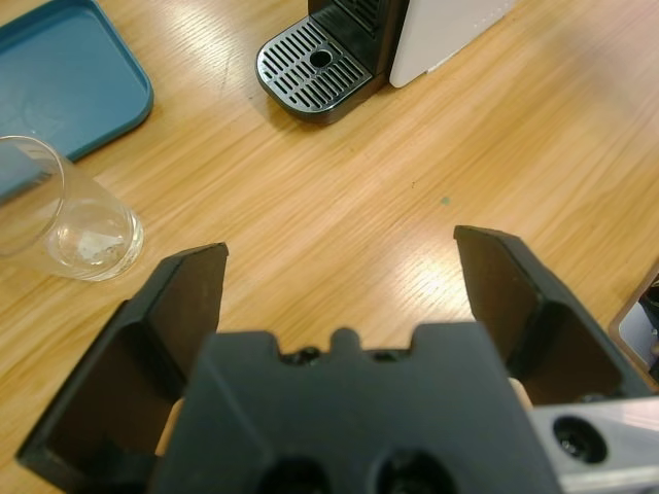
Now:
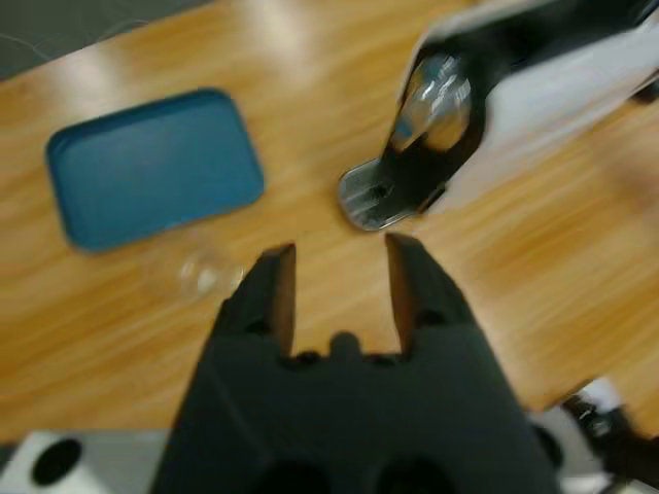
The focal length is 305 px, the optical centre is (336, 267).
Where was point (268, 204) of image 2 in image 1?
[165, 121]
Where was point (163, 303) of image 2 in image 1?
[33, 295]
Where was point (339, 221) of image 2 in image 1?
[274, 122]
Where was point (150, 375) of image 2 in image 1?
[34, 407]
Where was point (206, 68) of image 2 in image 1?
out of view
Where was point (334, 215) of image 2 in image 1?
[264, 115]
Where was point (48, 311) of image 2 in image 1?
out of view
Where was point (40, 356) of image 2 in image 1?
out of view
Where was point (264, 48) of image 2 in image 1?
out of view
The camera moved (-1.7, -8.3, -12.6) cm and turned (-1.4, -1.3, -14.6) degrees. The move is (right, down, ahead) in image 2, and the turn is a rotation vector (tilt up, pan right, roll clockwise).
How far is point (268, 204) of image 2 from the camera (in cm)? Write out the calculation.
Match in image 1: (165, 121)
Lens distortion: small
Corrected for the turn = (165, 121) rotated by (1.4, 1.3, 14.6) degrees = (215, 76)
Parallax in y = 76 − 204 = -128 px
Pixels from centre = 76 − 267 = -191 px
Depth = (focal length × move down − pixels from centre × move ahead) / parallax = (305 × (-8.3) − (-191) × (-12.6)) / (-128) = (-2531.5 − 2406.6) / (-128) = -4938.1 / (-128) = 38.6 cm
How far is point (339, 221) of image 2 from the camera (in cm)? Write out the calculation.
Match in image 1: (274, 122)
Lens distortion: small
Corrected for the turn = (274, 122) rotated by (1.4, 1.3, 14.6) degrees = (320, 103)
Parallax in y = 103 − 221 = -118 px
Pixels from centre = 103 − 267 = -164 px
Depth = (focal length × move down − pixels from centre × move ahead) / parallax = (305 × (-8.3) − (-164) × (-12.6)) / (-118) = (-2531.5 − 2066.4) / (-118) = -4597.9 / (-118) = 39.0 cm
